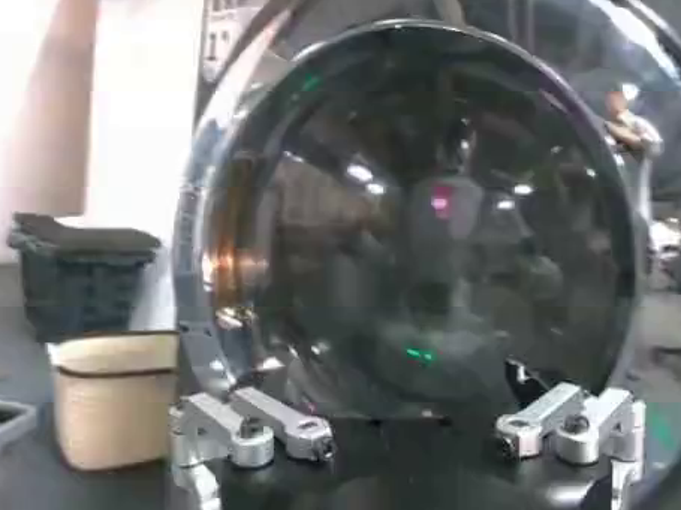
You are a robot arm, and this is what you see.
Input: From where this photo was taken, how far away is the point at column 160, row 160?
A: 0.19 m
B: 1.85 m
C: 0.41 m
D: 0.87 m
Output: B
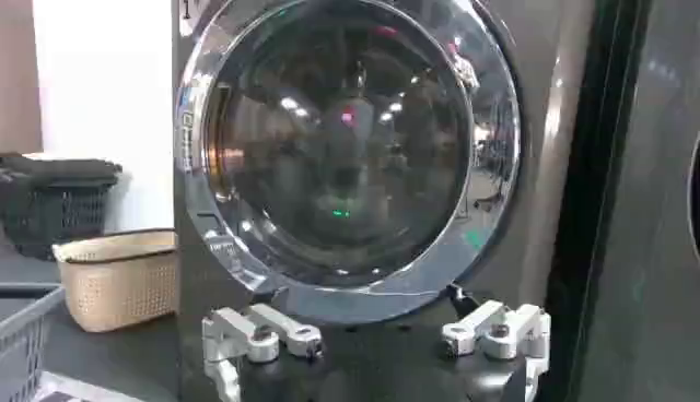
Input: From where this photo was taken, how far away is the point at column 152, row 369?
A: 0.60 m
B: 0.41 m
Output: A
